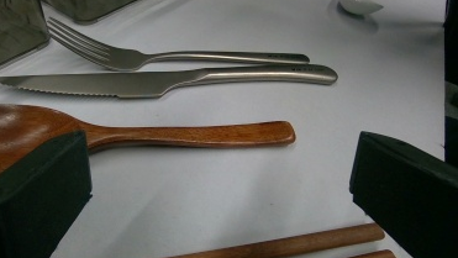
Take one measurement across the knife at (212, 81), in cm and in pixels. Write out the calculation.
Real size: about 21.0 cm
Edge pixels: (26, 89), (336, 76)
Size in the image = sqrt((336 - 26)^2 + (89 - 76)^2) = 310 px
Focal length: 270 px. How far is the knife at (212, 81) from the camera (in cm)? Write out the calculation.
Depth = focal length * real size / size in the image = 270 * 21.0 / 310 = 18.3 cm
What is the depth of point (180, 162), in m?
0.141
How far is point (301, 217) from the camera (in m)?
0.131
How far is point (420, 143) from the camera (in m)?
0.177
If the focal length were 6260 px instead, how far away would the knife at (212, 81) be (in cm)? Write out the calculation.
Depth = focal length * real size / size in the image = 6260 * 21.0 / 310 = 424.1 cm
